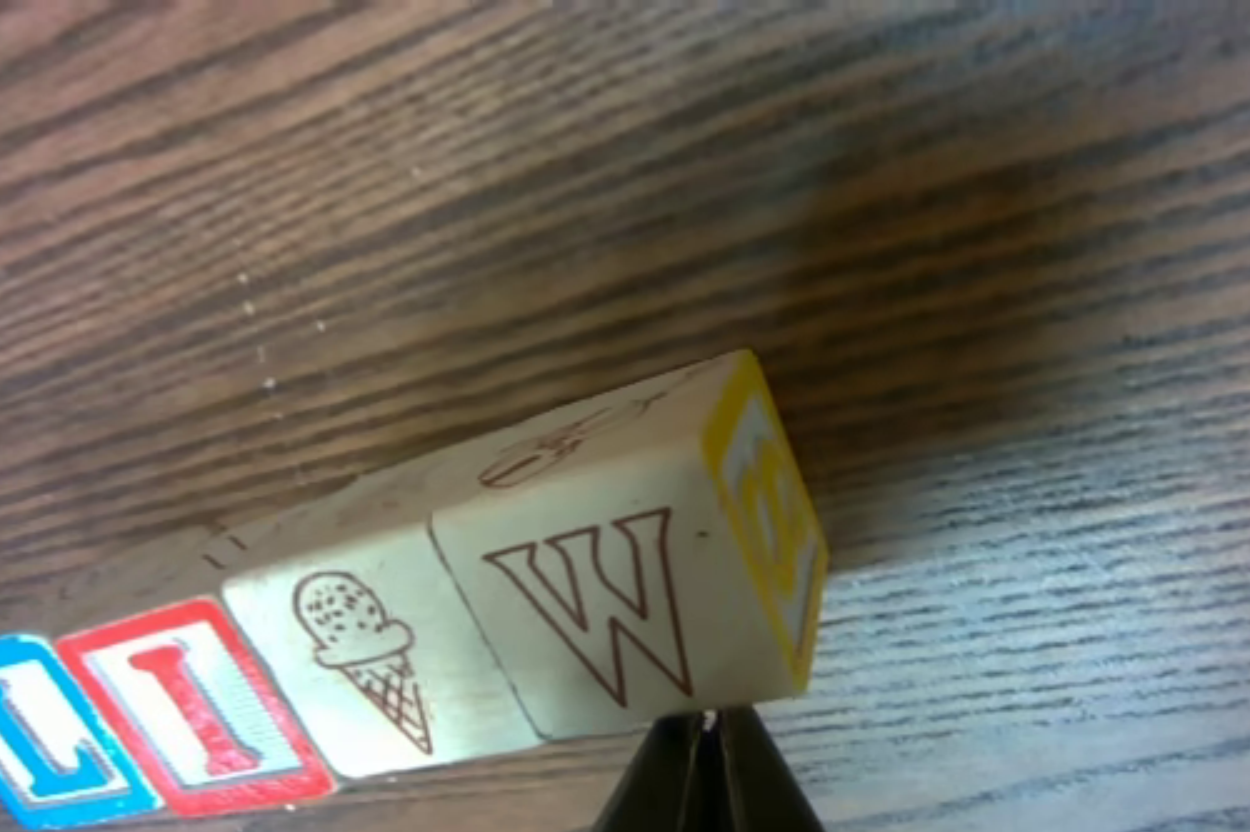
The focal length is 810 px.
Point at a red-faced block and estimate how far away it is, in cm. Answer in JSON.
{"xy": [166, 670], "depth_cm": 9.7}
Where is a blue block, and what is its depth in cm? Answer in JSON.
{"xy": [8, 708], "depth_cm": 10.7}
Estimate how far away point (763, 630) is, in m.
0.077
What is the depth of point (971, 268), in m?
0.089
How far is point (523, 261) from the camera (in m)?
0.100
